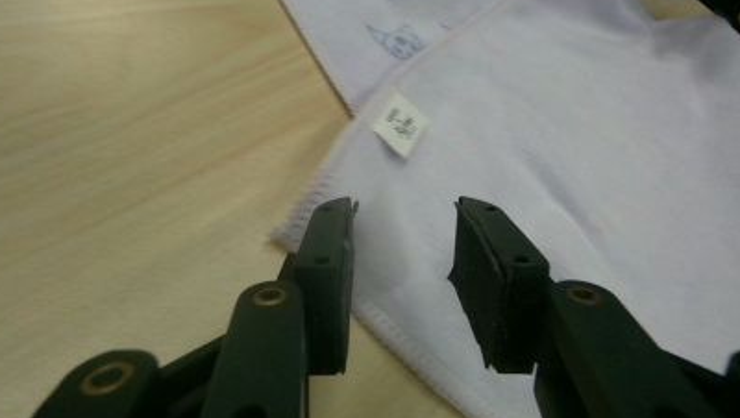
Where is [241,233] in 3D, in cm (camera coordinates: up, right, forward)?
(-0.8, -4.1, 12.9)

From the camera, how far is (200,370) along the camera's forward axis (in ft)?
0.210

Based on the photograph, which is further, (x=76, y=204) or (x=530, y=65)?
(x=530, y=65)

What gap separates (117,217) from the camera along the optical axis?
117 millimetres

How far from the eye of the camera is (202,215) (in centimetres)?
12.7

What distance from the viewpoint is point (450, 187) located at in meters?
0.166

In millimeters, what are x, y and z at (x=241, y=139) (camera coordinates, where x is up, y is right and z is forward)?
(25, -47, 146)

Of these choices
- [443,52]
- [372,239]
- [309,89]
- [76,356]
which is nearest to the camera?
[76,356]

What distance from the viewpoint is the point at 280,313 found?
65 millimetres

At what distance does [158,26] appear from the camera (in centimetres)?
15.6

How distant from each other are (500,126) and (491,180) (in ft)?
0.115

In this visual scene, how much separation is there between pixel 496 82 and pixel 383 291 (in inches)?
5.43

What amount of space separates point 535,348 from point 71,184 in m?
0.131

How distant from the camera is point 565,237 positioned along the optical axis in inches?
6.88

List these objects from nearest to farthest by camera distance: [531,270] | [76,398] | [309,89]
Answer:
[76,398], [531,270], [309,89]

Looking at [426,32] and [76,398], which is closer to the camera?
[76,398]

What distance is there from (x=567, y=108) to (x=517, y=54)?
42 mm

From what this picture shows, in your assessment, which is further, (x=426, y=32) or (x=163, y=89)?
(x=426, y=32)

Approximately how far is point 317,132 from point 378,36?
7.5 centimetres

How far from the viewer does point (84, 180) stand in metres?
0.119

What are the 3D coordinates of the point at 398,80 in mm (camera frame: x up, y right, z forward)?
(59, 13, 184)

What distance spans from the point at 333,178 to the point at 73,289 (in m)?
0.085

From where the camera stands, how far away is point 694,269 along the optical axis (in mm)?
192
